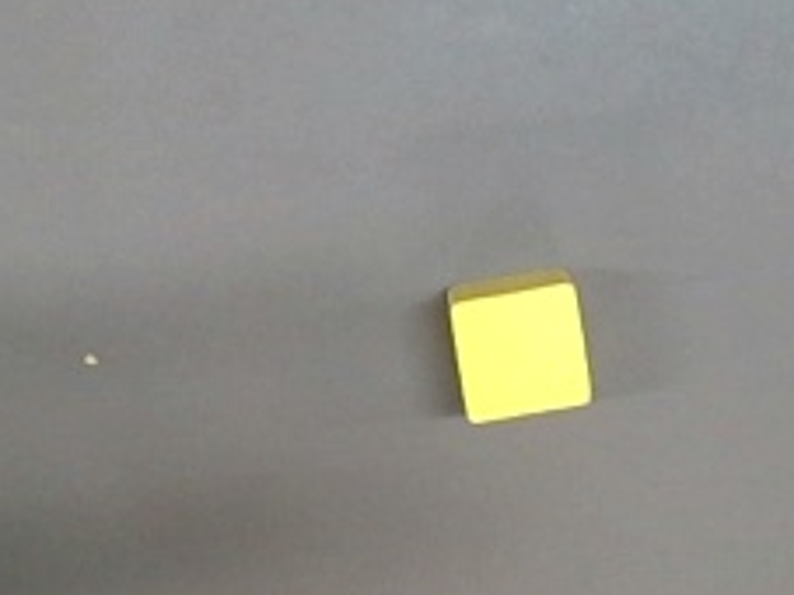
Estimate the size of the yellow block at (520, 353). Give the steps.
True span ≈ 5.6 cm
Endpoints: (508, 276), (531, 414)
Apparent span = sqrt((531 - 508)^2 + (414 - 276)^2) = 140 px
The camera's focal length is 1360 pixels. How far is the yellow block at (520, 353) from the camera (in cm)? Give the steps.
Depth = focal length * true span / apparent span = 1360 * 5.6 / 140 = 54.4 cm
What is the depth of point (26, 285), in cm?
58.1
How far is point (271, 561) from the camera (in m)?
0.602
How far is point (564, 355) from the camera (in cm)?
53.3
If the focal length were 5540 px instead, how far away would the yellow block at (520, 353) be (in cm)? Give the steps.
Depth = focal length * true span / apparent span = 5540 * 5.6 / 140 = 221.6 cm
